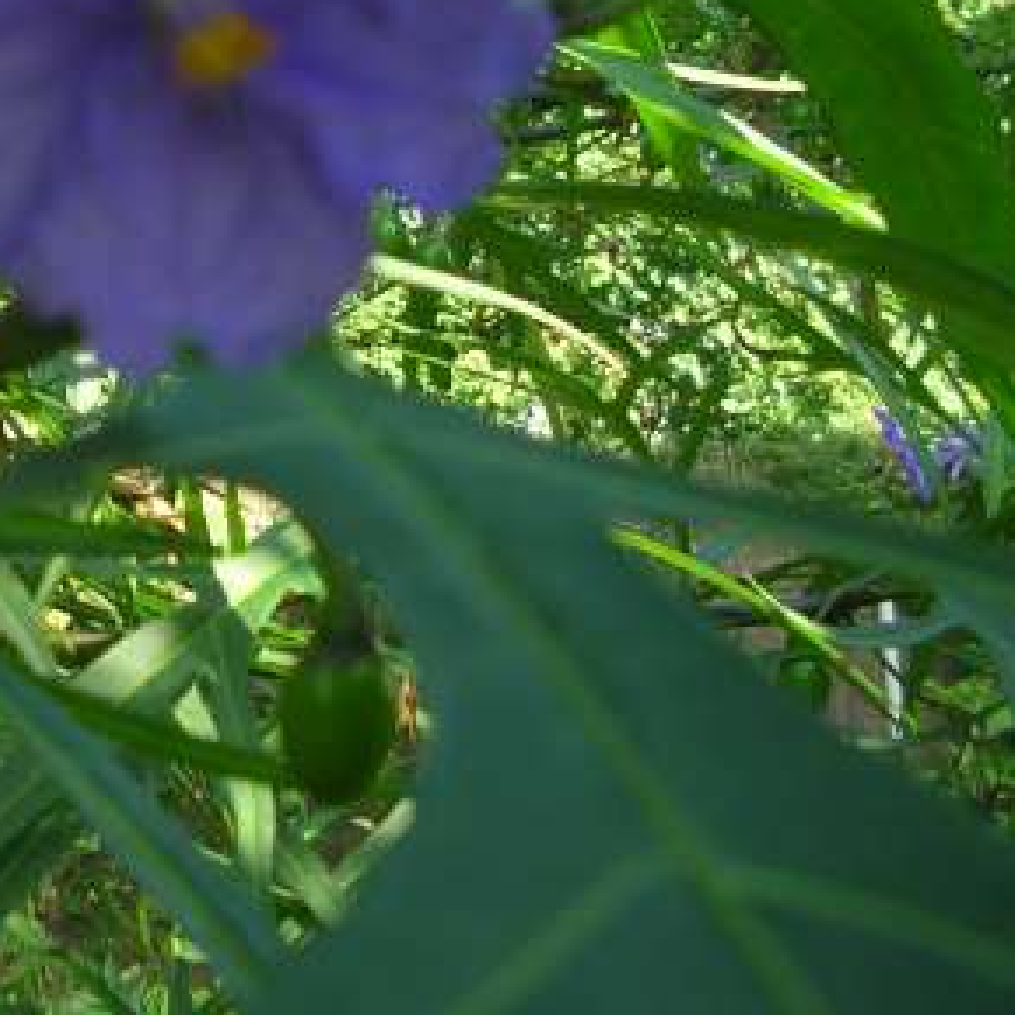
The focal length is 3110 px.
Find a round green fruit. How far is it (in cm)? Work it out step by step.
Position in the image: (337, 722)
Endpoints: (330, 803), (344, 649)
Size in pixels = sqrt((344 - 330)**2 + (803 - 649)**2) = 155 px
Actual size ~ 1.5 cm
Distance = focal length * actual size / size in pixels = 3110 * 1.5 / 155 = 30.1 cm
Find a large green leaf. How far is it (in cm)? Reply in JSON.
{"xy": [925, 159], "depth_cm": 38.5}
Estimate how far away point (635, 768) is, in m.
0.202
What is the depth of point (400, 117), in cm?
25.7
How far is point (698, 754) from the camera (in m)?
0.202
